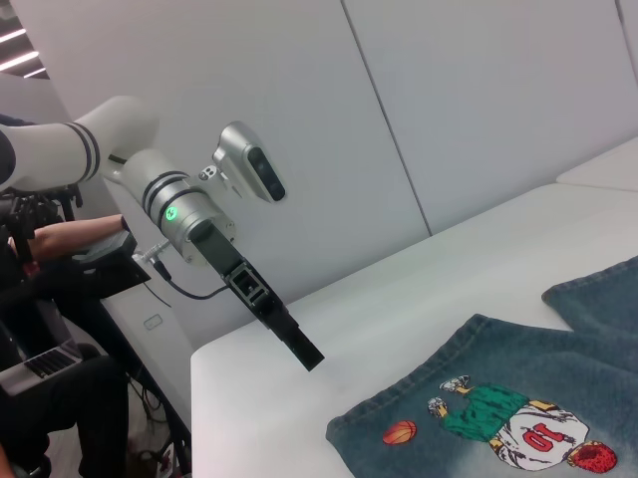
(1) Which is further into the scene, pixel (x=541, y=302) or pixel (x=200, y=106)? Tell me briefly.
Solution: Pixel (x=200, y=106) is more distant.
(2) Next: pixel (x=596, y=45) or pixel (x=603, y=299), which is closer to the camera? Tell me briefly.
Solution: The closer one is pixel (x=603, y=299).
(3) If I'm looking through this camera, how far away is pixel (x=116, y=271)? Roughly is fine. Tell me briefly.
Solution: About 150 cm from the camera.
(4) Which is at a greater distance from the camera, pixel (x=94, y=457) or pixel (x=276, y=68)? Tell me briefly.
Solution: I'd go with pixel (x=94, y=457).
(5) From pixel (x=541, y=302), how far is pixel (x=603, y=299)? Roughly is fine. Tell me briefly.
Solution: 6 cm
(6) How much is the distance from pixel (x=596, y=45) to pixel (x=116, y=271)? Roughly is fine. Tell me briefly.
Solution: The distance is about 115 cm.
